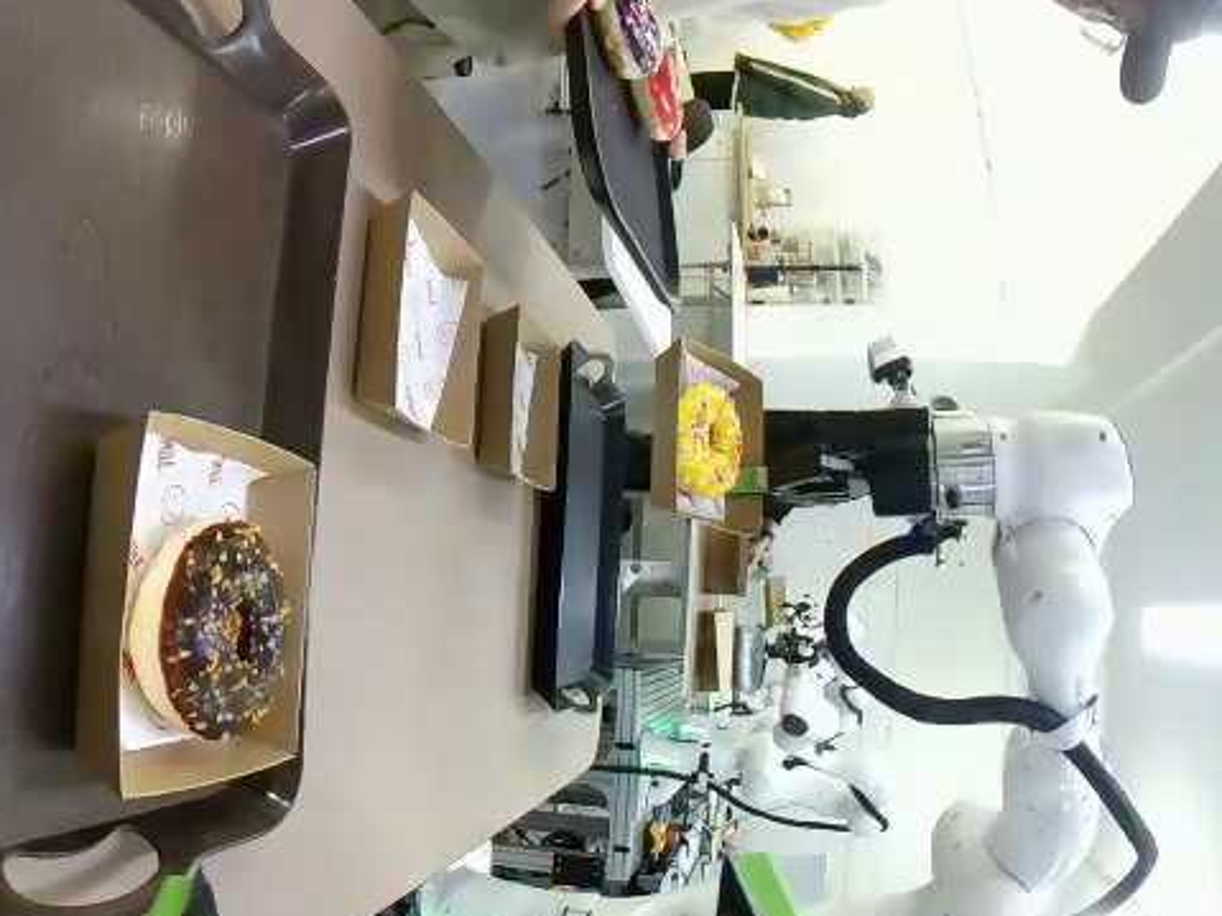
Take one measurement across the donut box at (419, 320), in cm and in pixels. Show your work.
True size ≈ 15.7 cm
Edge pixels: (414, 427), (425, 203)
Size in pixels = √((425 - 414)² + (427 - 203)²) = 224 px
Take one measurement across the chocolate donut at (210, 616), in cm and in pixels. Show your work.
True size ≈ 8.9 cm
Edge pixels: (193, 731), (223, 521)
Size in pixels = √((223 - 193)² + (731 - 521)²) = 212 px
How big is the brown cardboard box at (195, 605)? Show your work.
True size ≈ 15.3 cm
Edge pixels: (184, 790), (207, 424)
Size in pixels = √((207 - 184)² + (790 - 424)²) = 367 px
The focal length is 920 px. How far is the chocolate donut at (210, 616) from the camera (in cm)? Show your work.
Depth = focal length · true size / size in pixels = 920 · 8.9 / 212 = 38.6 cm
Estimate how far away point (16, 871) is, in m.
0.306
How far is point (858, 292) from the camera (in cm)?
436.9
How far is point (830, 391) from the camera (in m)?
4.328
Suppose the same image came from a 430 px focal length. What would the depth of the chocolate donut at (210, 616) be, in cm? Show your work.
Depth = focal length · true size / size in pixels = 430 · 8.9 / 212 = 18.1 cm
